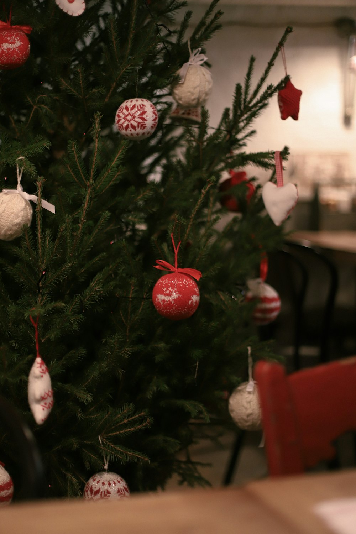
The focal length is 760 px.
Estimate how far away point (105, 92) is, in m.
1.31
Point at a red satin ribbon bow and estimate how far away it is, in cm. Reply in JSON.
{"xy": [176, 268], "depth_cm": 125.7}
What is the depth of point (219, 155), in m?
1.46
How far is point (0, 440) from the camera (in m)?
1.29
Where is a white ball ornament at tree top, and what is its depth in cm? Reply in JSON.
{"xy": [193, 82], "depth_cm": 138.4}
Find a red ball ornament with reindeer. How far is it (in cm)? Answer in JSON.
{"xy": [176, 290], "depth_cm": 121.2}
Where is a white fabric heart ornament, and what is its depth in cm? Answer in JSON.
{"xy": [279, 195], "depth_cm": 136.4}
